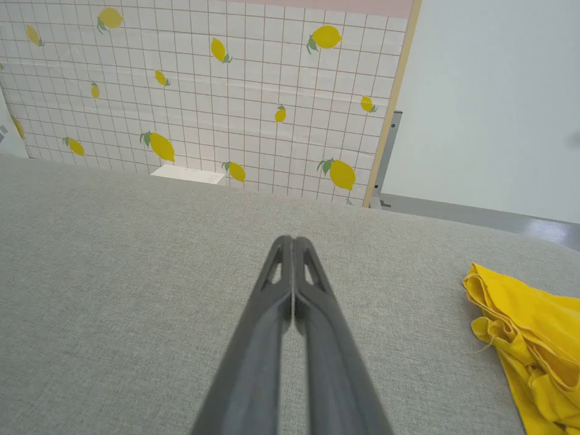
Which is nearer in depth, pixel (248, 152) or pixel (414, 255)? Tell me briefly. Pixel (414, 255).
how far away is pixel (96, 298) from pixel (248, 152)
Tell me briefly. They're about 29.0 in apart.
Say which is nearer to the lens: pixel (135, 406) or pixel (257, 16). Tell me briefly. Pixel (135, 406), by the look of it.
Pixel (543, 31) is how far from the camera? Tell me briefly. Around 31.3 in.
Depth to pixel (94, 117), please. Tell me briefly. Looks like 37.7 in.
